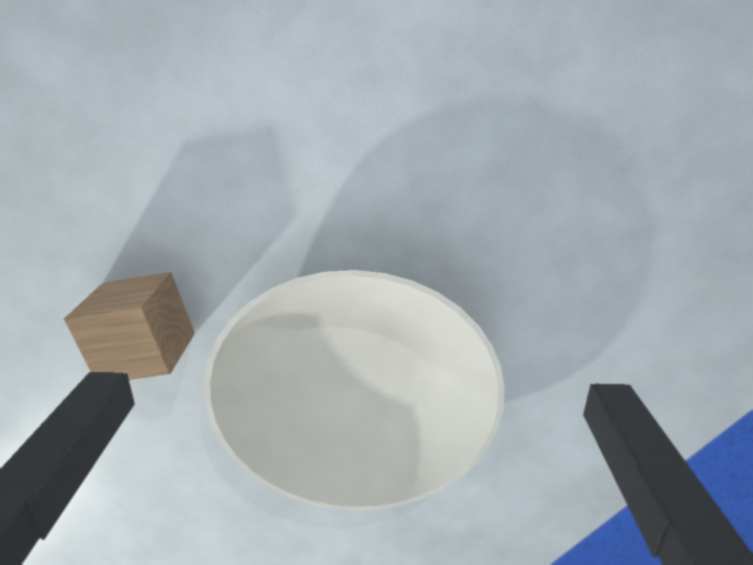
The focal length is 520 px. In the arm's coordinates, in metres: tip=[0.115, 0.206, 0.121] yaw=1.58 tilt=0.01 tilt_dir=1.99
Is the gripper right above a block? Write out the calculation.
Block: pixel (132, 326)
Going straight down, the gripper lands at: (370, 203)
Gap right in the image ≈ -0.109 m
Gap up in the image ≈ -0.048 m
Image right, in the arm's axes = (cos(yaw), sin(yaw)) = (cos(1.58), sin(1.58)) = (-0.009, 1.000)
Image up, in the arm's axes = (-sin(yaw), cos(yaw)) = (-1.000, -0.009)
Move = gap right * image right + gap up * image up = -0.109 * (-0.009, 1.000) + (-0.048) * (-1.000, -0.009) = (0.049, -0.109) m
Goal = tip + move = (0.115, 0.206) + (0.049, -0.109) = (0.164, 0.097) m
Length of the move = sqrt(0.049^2 + (-0.109)^2) = 0.120 m
Lined up (within 0.02 m)? 0.120 >= 0.02, so no
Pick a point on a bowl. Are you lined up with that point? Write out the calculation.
Bowl: pixel (354, 390)
Going straight down, the gripper lands at: (370, 203)
Gap right in the image ≈ -0.008 m
Gap up in the image ≈ -0.109 m
Image right, in the arm's axes = (cos(yaw), sin(yaw)) = (cos(1.58), sin(1.58)) = (-0.009, 1.000)
Image up, in the arm's axes = (-sin(yaw), cos(yaw)) = (-1.000, -0.009)
Move = gap right * image right + gap up * image up = -0.008 * (-0.009, 1.000) + (-0.109) * (-1.000, -0.009) = (0.109, -0.007) m
Goal = tip + move = (0.115, 0.206) + (0.109, -0.007) = (0.224, 0.199) m
Length of the move = sqrt(0.109^2 + (-0.007)^2) = 0.109 m
Lined up (within 0.02 m)? 0.109 >= 0.02, so no
